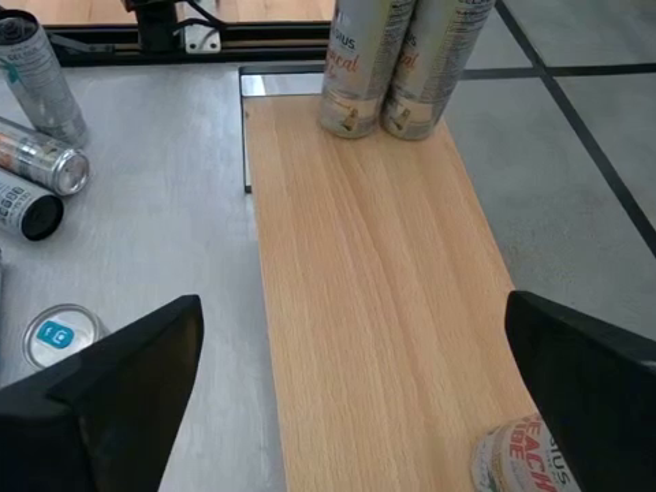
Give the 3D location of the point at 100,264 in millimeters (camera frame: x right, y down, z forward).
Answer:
(-250, 20, 475)

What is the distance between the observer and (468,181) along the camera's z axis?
1.337ft

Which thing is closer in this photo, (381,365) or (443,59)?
(381,365)

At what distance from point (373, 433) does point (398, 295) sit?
4.02 inches

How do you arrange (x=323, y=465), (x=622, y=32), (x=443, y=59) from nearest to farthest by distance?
(x=323, y=465) → (x=443, y=59) → (x=622, y=32)

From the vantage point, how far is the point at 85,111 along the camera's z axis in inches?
22.88

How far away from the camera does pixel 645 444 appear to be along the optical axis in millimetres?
70

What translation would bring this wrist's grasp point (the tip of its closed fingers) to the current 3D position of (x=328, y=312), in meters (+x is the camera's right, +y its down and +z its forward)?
(-0.006, 0.031, 0.217)

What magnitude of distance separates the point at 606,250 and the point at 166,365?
180.1 centimetres

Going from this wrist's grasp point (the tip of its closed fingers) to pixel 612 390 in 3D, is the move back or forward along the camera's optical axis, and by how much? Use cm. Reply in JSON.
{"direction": "back", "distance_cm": 3.4}

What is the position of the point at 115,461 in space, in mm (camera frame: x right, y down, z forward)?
(-33, 33, 67)

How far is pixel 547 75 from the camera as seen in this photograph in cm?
206.3

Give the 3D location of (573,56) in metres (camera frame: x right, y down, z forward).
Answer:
(1.186, -0.916, 2.166)

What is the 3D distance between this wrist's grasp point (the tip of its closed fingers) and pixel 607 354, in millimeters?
53

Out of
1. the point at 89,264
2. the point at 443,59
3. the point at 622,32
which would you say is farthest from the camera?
the point at 622,32

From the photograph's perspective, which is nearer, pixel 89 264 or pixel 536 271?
pixel 89 264

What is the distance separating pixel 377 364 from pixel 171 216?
1.064 feet

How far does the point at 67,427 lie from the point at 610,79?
2.589 m

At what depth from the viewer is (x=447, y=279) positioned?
353 millimetres

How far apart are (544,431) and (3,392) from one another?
22.8cm

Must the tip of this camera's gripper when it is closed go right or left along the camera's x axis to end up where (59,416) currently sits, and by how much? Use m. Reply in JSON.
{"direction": "left", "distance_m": 0.040}

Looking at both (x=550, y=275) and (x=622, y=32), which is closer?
(x=550, y=275)

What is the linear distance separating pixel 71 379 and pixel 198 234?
18.31 inches

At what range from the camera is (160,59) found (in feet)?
2.094

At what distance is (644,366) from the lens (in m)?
0.070

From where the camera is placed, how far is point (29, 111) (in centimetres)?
47.9

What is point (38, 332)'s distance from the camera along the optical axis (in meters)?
0.305
